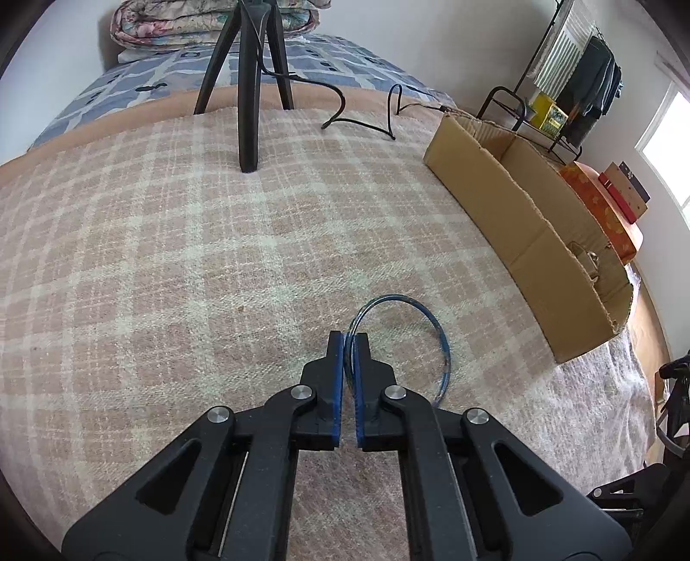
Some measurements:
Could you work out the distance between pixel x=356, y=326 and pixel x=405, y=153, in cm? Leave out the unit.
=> 21.1
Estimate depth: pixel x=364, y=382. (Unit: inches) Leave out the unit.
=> 3.3
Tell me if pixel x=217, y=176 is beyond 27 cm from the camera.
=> no
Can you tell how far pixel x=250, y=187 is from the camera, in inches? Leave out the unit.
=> 7.2
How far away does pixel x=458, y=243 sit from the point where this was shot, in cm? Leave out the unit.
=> 20.3
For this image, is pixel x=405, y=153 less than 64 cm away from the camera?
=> yes
